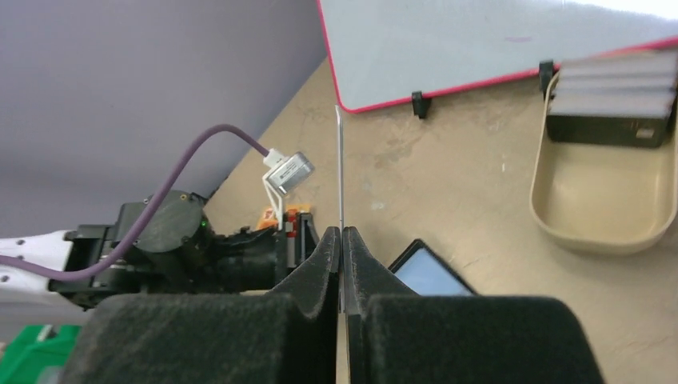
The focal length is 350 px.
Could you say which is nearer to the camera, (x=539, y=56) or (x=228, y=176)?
(x=539, y=56)

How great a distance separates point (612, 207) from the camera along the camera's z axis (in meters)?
0.314

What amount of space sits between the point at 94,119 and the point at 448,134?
54.9 centimetres

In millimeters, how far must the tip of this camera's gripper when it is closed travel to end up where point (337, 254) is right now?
40

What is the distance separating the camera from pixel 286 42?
0.647m

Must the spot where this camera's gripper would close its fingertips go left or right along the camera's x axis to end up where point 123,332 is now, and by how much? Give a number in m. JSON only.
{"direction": "left", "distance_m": 0.019}

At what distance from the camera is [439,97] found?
0.476m

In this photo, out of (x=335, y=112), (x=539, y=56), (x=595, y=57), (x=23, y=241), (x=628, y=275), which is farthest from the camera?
(x=335, y=112)

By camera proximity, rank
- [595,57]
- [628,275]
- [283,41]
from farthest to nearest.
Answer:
[283,41], [595,57], [628,275]

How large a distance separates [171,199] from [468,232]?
29.7 cm

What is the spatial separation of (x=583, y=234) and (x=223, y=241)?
33.4 cm

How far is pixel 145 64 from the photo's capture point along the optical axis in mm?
548

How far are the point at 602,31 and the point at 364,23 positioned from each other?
0.924 ft

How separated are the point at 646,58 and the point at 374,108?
308 mm

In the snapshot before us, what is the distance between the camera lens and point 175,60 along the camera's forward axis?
1.863 ft

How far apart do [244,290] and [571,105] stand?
352mm

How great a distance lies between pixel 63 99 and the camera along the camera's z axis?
1.697 ft

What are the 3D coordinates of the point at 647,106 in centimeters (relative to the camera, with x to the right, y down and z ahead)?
(24.9, -7.5, 28.4)

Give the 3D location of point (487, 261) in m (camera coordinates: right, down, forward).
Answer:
(0.147, 0.066, 0.360)

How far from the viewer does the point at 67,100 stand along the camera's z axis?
52.0cm

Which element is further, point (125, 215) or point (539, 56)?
point (539, 56)

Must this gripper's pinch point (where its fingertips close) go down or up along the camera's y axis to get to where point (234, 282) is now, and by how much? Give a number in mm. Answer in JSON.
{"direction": "down", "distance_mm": 63}

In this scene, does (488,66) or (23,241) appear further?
(488,66)

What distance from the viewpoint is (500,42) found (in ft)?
1.269

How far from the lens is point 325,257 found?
106 millimetres

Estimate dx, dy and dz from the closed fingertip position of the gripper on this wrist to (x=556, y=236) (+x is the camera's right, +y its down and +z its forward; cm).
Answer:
(19.4, 2.0, 16.4)

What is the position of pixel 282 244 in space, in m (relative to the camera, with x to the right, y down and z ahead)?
(-0.058, 0.043, 0.321)
